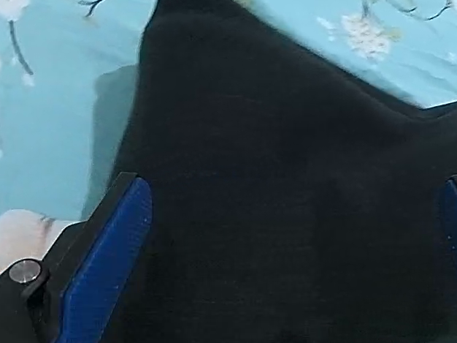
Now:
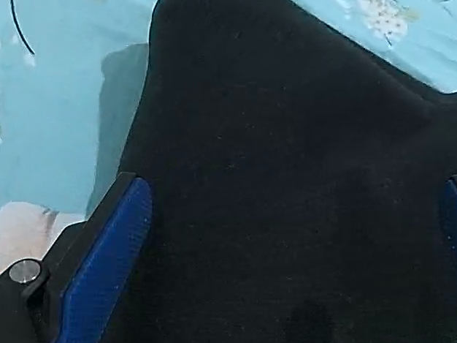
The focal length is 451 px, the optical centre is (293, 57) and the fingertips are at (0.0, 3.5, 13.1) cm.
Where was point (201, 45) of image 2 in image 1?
[184, 66]
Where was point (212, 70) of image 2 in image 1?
[195, 88]
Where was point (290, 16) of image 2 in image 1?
[269, 40]
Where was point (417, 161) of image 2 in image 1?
[389, 171]
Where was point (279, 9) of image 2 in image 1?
[259, 33]
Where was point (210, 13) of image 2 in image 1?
[195, 36]
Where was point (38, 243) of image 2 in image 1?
[35, 246]
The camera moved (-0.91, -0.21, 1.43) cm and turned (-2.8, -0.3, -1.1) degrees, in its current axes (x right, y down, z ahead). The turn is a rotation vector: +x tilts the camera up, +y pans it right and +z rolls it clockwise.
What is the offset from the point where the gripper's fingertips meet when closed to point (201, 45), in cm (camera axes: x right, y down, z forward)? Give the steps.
Same point in image 1: (184, 66)
Lens distortion: too large to triangulate
Depth by eye ~ 16.8 cm
Right of the camera = (x - centre x) * depth / focal length = (201 - 293) * 16.8 / 451 = -3.4 cm
Down from the camera = (y - centre y) * depth / focal length = (45 - 57) * 16.8 / 451 = -0.4 cm
From the fingertips = (right, down, depth) - fingertips = (-3.4, -0.4, 16.8) - (0.0, 3.5, 13.1) = (-3.4, -3.9, 3.7) cm
Between the fingers? no
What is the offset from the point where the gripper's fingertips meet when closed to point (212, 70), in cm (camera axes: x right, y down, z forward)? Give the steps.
Same point in image 1: (195, 88)
Lens distortion: too large to triangulate
Depth by eye ~ 16.7 cm
Right of the camera = (x - centre x) * depth / focal length = (212 - 293) * 16.7 / 451 = -3.0 cm
Down from the camera = (y - centre y) * depth / focal length = (70 - 57) * 16.7 / 451 = 0.5 cm
From the fingertips = (right, down, depth) - fingertips = (-3.0, 0.5, 16.7) - (0.0, 3.5, 13.1) = (-3.0, -3.0, 3.6) cm
Between the fingers? no
